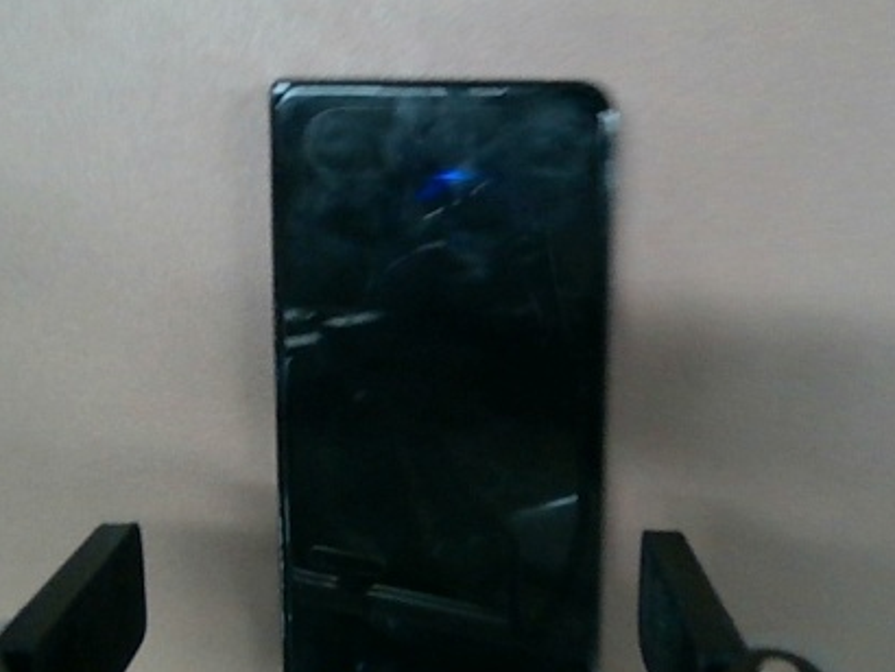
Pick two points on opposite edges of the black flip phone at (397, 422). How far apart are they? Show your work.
Actual span ≈ 7.1 cm
Opposite edges: (278, 422), (603, 422)
Apparent span = 603 - 278 = 325 px
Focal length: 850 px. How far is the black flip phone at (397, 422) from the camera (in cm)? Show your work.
Depth = focal length * actual span / apparent span = 850 * 7.1 / 325 = 18.6 cm
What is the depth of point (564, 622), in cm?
18.8
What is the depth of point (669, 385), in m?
0.191
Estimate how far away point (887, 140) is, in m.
0.185
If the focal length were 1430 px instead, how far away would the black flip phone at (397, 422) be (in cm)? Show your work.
Depth = focal length * actual span / apparent span = 1430 * 7.1 / 325 = 31.2 cm
